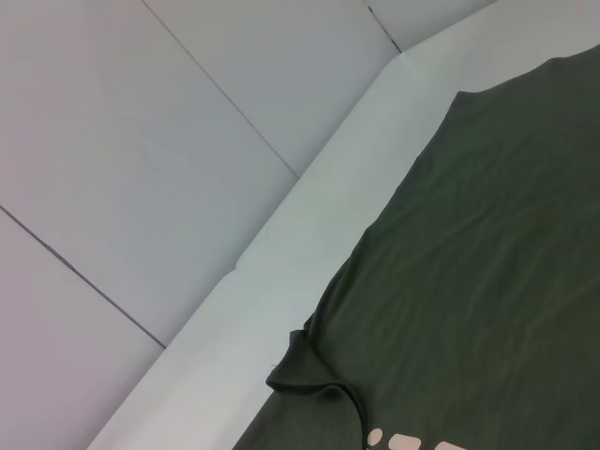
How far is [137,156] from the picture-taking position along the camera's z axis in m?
0.892

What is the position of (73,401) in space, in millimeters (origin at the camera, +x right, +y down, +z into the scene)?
(-331, 250, 819)

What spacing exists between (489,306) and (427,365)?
6.6cm

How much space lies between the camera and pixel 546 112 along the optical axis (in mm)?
593

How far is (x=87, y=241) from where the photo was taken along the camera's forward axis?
844 mm

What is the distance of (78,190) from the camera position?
839 millimetres

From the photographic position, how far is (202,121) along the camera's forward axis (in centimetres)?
95.7

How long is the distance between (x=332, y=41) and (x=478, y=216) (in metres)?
0.693

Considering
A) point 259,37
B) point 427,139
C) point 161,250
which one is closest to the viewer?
point 427,139

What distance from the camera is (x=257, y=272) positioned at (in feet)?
2.772

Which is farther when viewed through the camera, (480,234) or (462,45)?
(462,45)

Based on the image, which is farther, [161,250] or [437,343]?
[161,250]

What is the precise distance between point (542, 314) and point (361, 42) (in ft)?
2.916

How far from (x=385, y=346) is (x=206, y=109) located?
612 mm

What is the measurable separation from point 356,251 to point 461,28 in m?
0.585

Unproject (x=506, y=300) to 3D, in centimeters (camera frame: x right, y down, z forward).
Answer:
(15.0, 5.5, 42.6)

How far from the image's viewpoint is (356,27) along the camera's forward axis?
115.9 centimetres

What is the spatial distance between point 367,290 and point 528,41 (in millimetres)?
438

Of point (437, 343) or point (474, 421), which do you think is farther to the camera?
point (437, 343)

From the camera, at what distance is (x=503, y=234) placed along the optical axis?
1.600 ft

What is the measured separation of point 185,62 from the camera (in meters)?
0.944

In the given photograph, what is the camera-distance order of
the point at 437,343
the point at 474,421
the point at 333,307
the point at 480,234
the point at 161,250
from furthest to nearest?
the point at 161,250 → the point at 333,307 → the point at 480,234 → the point at 437,343 → the point at 474,421

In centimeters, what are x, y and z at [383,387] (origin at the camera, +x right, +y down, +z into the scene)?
(6.2, 12.7, 44.9)
